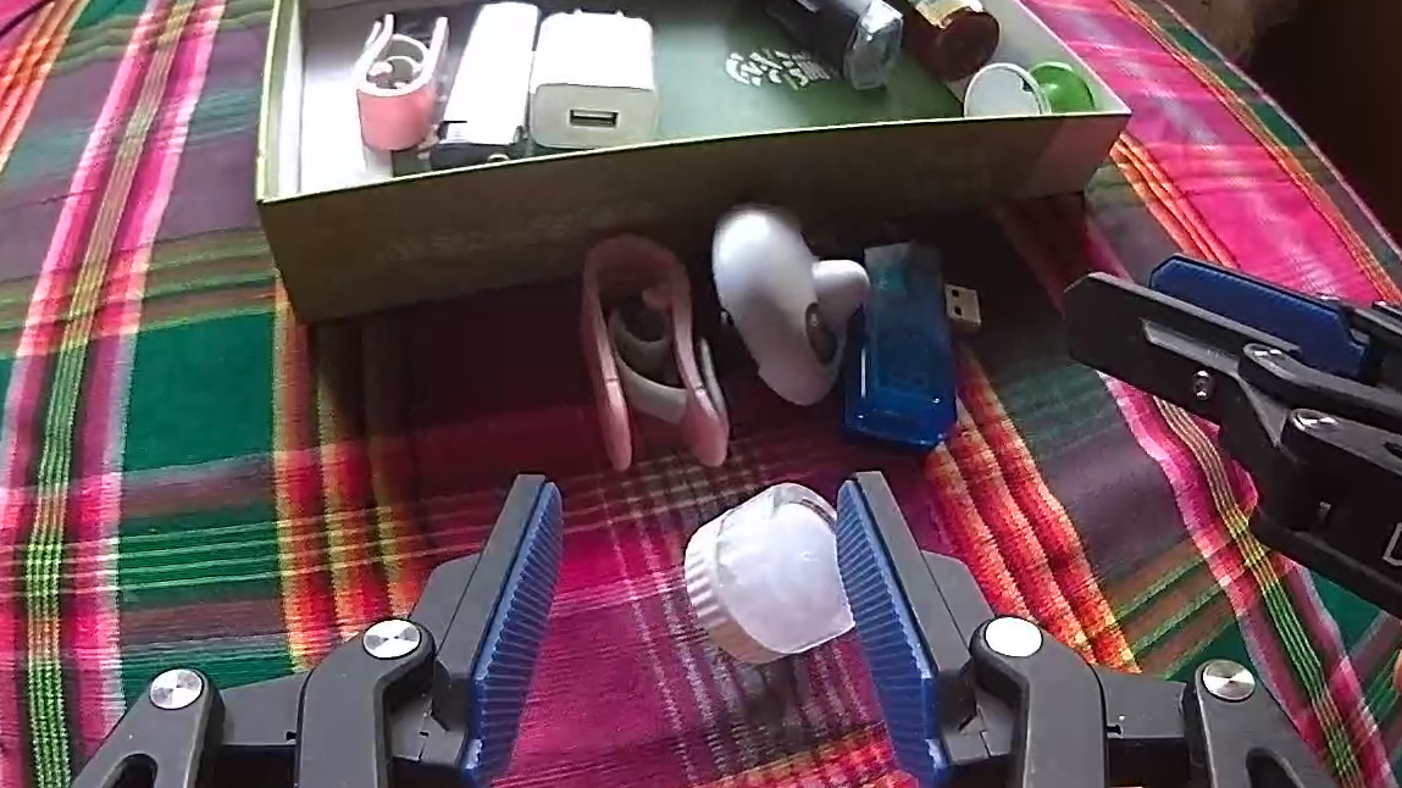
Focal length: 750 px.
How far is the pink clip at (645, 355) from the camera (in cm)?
14.5
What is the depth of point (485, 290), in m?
0.164
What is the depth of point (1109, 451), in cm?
16.3
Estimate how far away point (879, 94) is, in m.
0.240
